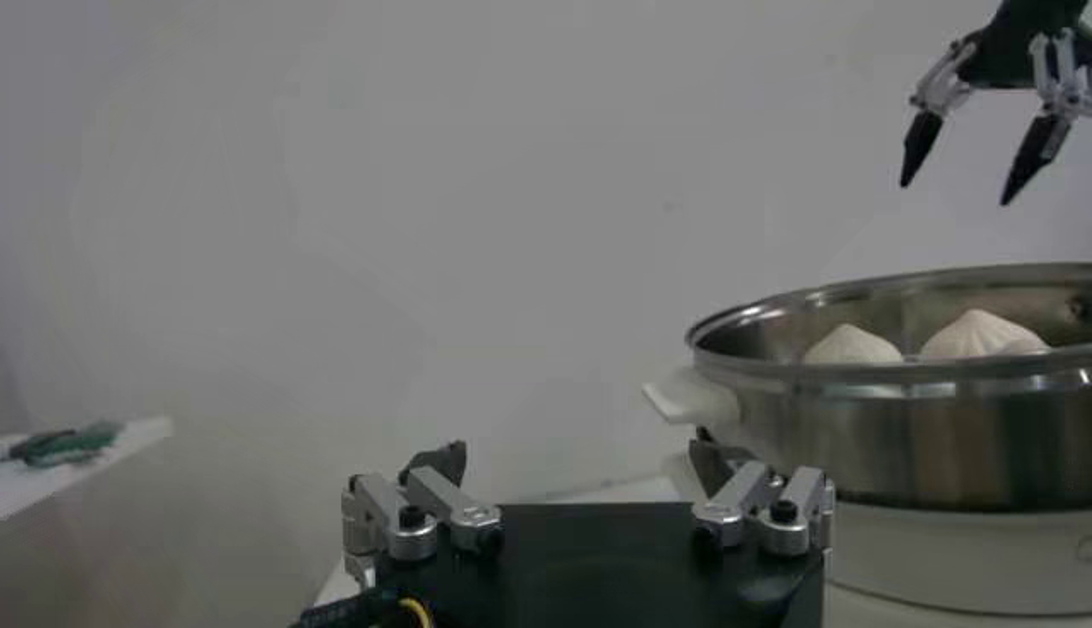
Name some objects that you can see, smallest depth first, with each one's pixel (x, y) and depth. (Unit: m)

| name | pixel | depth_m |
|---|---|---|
| silver metal steamer pot | [993, 434] | 0.251 |
| white steamed bun | [978, 331] | 0.396 |
| white steamed bun | [847, 343] | 0.429 |

